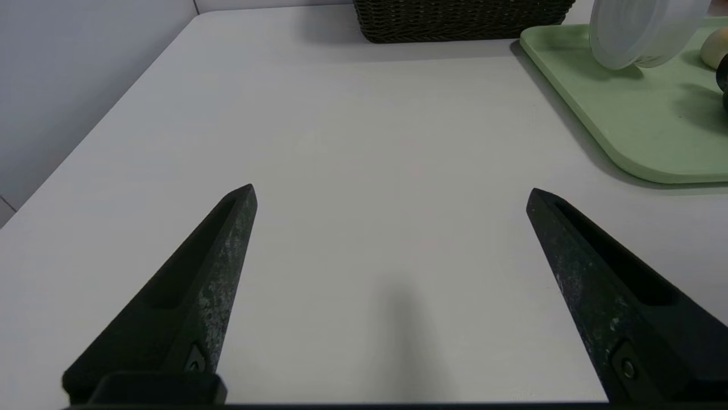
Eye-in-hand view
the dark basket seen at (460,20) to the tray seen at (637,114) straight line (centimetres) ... 21.0
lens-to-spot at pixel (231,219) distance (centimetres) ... 10.0
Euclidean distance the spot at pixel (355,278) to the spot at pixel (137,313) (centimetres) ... 14.3
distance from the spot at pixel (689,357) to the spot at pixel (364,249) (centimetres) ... 16.8
